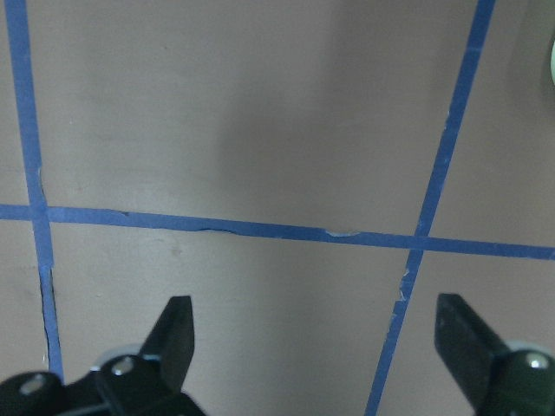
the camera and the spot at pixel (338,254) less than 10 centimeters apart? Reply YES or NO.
NO
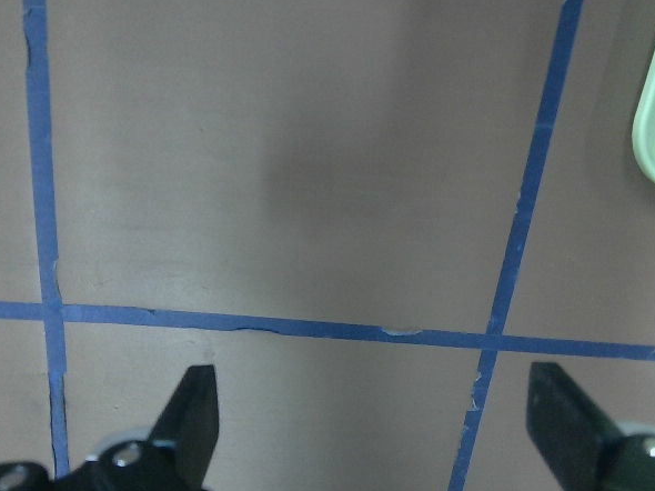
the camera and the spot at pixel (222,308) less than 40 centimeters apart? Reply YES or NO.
YES
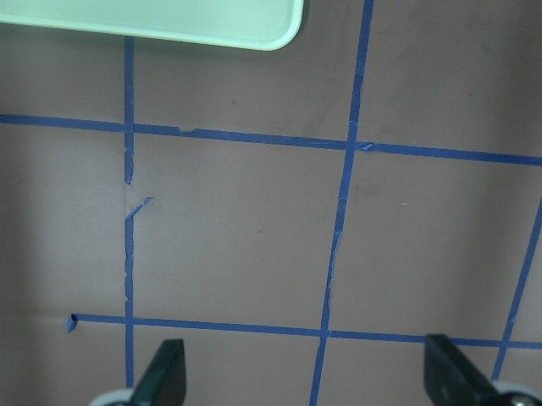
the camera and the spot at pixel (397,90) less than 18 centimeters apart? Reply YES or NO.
NO
